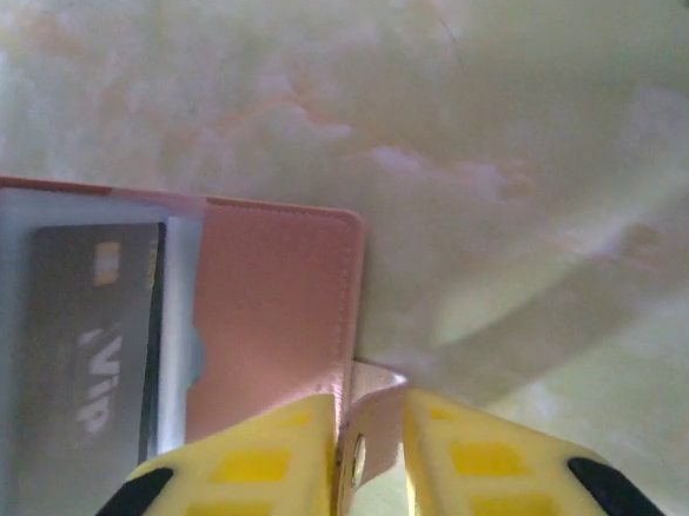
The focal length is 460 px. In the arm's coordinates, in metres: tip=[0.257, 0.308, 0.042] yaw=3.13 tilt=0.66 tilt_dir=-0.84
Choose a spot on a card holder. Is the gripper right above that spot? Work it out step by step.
Card holder: pixel (275, 304)
Where the gripper would land: (421, 376)
Error right in the image ≈ -0.041 m
Error up in the image ≈ 0.018 m
Image right, in the arm's axes = (cos(yaw), sin(yaw)) = (cos(3.13), sin(3.13)) = (-1.000, 0.012)
Image up, in the arm's axes = (-sin(yaw), cos(yaw)) = (-0.012, -1.000)
Move = error right · image right + error up · image up = -0.041 · (-1.000, 0.012) + 0.018 · (-0.012, -1.000) = (0.041, -0.018) m
New position = tip + move = (0.257, 0.308) + (0.041, -0.018) = (0.298, 0.290) m
Length of the move = √(0.041² + (-0.018)²) = 0.045 m
Lined up (within 0.02 m)? 0.045 ≥ 0.02, so no
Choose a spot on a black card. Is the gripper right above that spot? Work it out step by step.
Black card: pixel (92, 339)
Where the gripper would land: (421, 376)
Error right in the image ≈ -0.077 m
Error up in the image ≈ 0.011 m
Image right, in the arm's axes = (cos(yaw), sin(yaw)) = (cos(3.13), sin(3.13)) = (-1.000, 0.012)
Image up, in the arm's axes = (-sin(yaw), cos(yaw)) = (-0.012, -1.000)
Move = error right · image right + error up · image up = -0.077 · (-1.000, 0.012) + 0.011 · (-0.012, -1.000) = (0.077, -0.012) m
New position = tip + move = (0.257, 0.308) + (0.077, -0.012) = (0.334, 0.296) m
Length of the move = √(0.077² + (-0.012)²) = 0.078 m
Lined up (within 0.02 m)? 0.078 ≥ 0.02, so no
